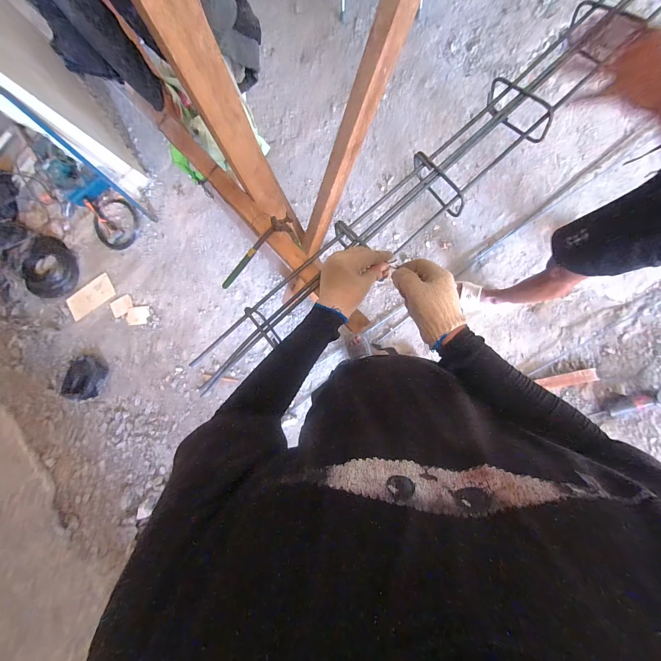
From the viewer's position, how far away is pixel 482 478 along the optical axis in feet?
0.696

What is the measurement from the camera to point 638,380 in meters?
1.318

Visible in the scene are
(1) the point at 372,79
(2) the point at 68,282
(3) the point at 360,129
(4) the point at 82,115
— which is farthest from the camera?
(2) the point at 68,282

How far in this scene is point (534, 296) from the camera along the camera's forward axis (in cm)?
113.1

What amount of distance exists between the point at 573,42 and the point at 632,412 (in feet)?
4.993

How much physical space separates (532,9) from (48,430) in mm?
3596

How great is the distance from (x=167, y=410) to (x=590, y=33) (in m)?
2.142

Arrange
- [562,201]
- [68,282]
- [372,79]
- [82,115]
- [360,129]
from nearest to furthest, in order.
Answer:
[372,79] < [360,129] < [562,201] < [82,115] < [68,282]

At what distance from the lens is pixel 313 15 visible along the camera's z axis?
1651 millimetres

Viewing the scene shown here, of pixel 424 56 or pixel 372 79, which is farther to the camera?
pixel 424 56

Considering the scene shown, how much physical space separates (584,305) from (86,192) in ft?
9.405

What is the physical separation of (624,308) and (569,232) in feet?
2.959

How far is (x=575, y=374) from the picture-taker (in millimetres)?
1363

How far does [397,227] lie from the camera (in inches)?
59.03

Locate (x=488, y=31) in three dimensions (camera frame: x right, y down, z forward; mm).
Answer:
(822, -1559, 1464)

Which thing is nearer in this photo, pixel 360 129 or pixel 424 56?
pixel 360 129

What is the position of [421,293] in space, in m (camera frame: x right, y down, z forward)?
(0.125, -0.051, 0.385)

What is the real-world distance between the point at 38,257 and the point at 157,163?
1.039 metres

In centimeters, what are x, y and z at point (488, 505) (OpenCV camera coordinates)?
(10.8, 12.0, 19.3)

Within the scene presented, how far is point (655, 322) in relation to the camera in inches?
51.63

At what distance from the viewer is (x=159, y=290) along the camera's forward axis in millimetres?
1698

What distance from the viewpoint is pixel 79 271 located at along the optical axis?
1.821 meters

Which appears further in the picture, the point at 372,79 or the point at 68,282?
the point at 68,282
